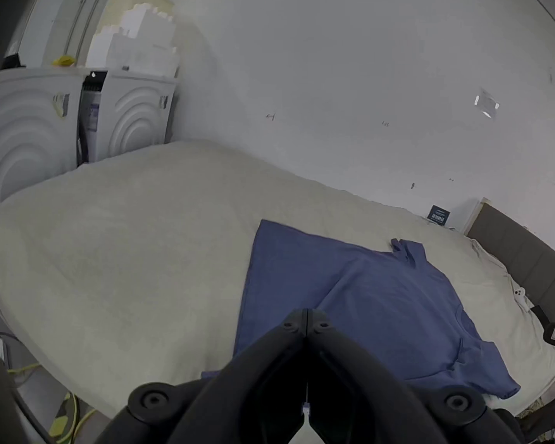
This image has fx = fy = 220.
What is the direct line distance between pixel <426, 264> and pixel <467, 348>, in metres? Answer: That's roughly 0.366 metres.
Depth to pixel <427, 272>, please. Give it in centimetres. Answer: Roughly 60.2 centimetres.
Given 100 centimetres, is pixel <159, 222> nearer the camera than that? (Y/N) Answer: Y
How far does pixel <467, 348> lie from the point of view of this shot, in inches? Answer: 12.3 inches from the camera.
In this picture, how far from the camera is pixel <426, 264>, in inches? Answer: Roughly 25.0 inches from the viewpoint.
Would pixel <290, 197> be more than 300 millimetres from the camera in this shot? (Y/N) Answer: Y
